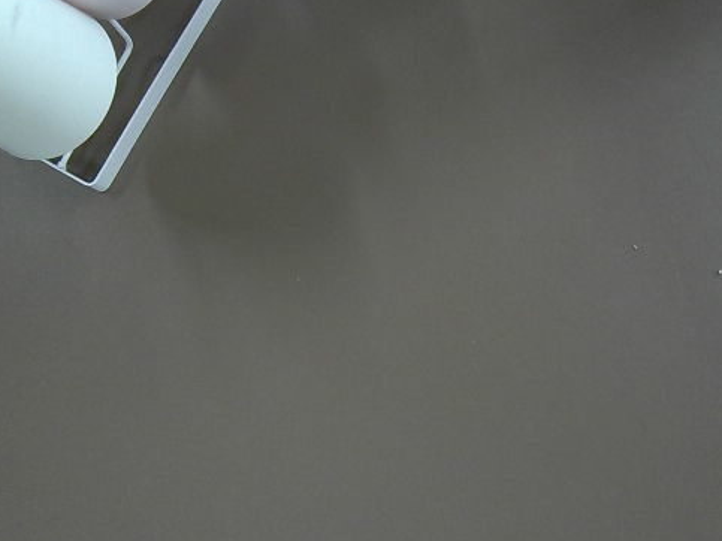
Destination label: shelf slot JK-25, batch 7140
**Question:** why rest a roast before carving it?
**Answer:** Resting lets the juices settle so less runs out when you cut it.

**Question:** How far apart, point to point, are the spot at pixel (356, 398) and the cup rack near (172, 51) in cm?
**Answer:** 22.4 cm

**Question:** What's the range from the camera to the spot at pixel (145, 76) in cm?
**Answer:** 40.7 cm

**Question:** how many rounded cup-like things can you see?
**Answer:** two

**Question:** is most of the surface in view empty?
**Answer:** yes, mostly bare

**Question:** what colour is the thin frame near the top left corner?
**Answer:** The frame is white.

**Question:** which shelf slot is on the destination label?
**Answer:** JK-25

